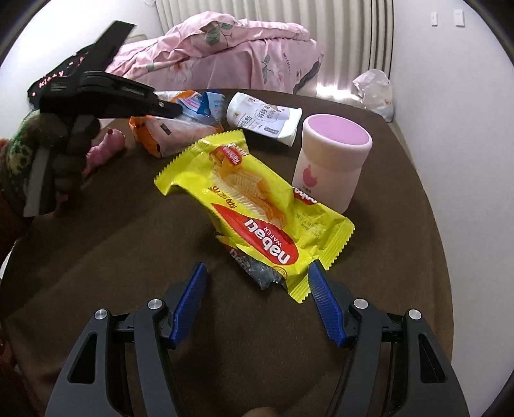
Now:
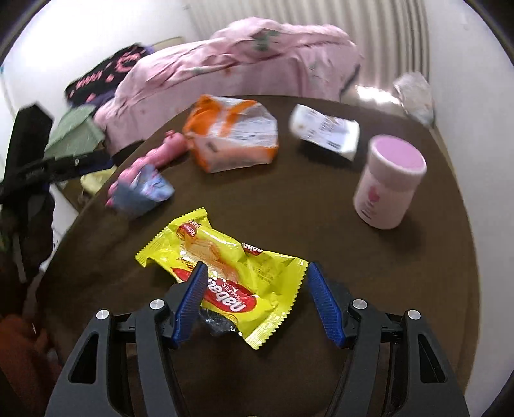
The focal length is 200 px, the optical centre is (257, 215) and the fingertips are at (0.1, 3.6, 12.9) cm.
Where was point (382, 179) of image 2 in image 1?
[317, 158]
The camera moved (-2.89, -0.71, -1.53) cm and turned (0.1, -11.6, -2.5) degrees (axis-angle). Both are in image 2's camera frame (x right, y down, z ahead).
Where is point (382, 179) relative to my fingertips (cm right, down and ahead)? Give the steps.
Same point in image 1: (317, 158)
Lens distortion: too large to triangulate
Estimated depth: about 12.4 cm
Right of the camera: about 9.2 cm
Down from the camera: about -2.7 cm
From the fingertips = (right, down, depth) - fingertips = (9.2, -2.7, 12.4) - (0.1, 3.6, 12.9) = (9.1, -6.3, -0.5) cm
Would the fingertips close on that exact spot? no
